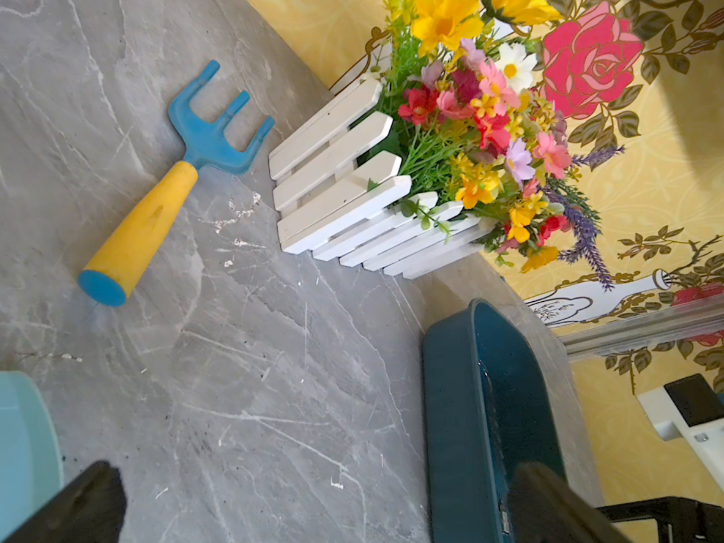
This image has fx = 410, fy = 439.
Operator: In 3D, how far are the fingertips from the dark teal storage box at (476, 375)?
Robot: roughly 30.2cm
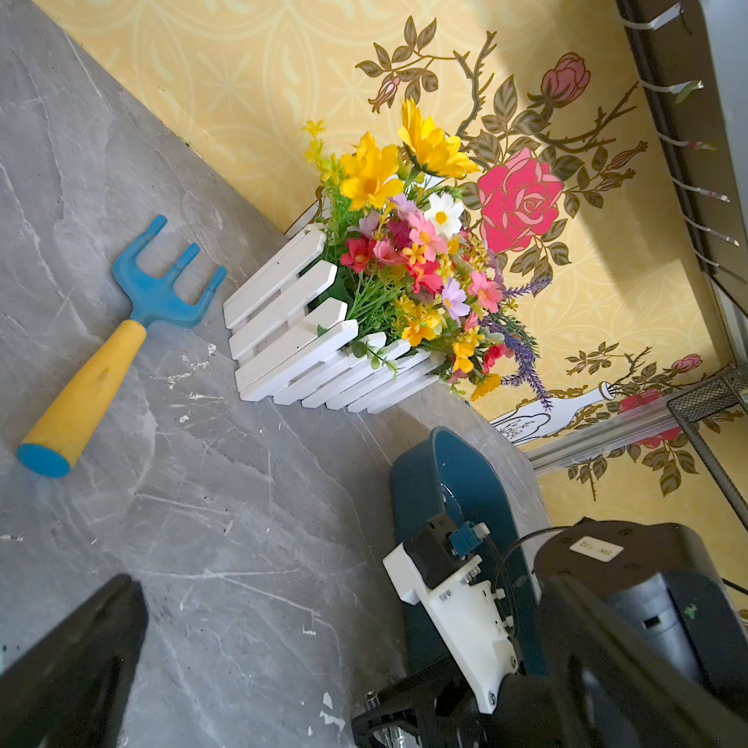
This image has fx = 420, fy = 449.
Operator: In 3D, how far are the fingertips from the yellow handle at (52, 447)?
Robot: roughly 17.2cm
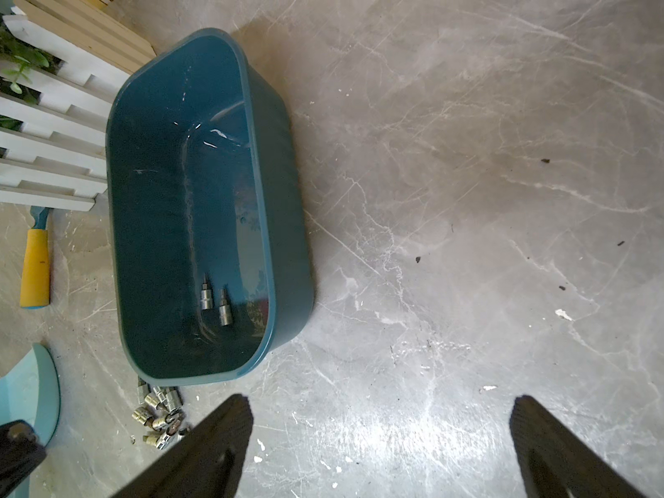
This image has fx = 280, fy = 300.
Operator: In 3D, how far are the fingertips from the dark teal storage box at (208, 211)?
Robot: roughly 27.8cm
